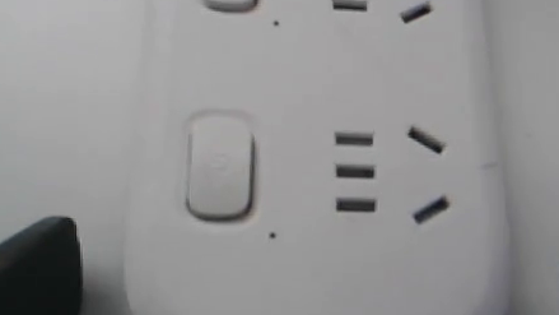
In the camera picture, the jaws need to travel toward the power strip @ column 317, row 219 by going up.
